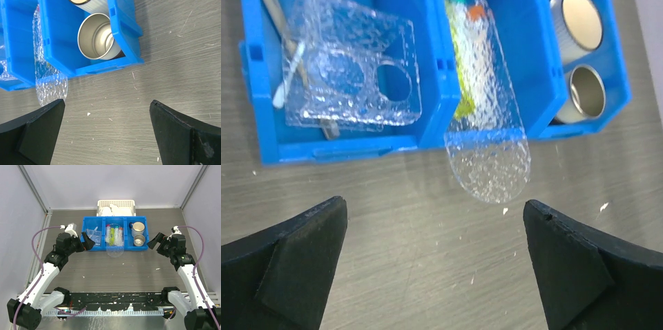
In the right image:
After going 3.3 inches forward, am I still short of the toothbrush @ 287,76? Yes
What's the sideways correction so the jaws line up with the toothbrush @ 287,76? Left: 137 millimeters
